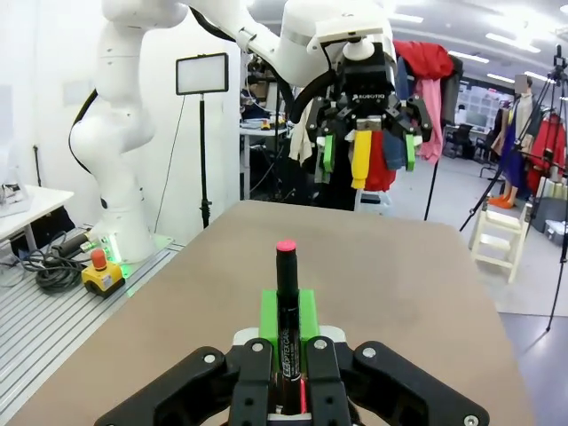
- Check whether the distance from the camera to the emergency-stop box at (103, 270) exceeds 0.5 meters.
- yes
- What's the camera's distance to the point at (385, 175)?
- about 1.80 meters
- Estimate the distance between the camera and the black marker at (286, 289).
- about 0.13 meters
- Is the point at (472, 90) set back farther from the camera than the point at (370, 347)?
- yes
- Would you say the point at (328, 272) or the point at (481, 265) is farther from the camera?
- the point at (481, 265)
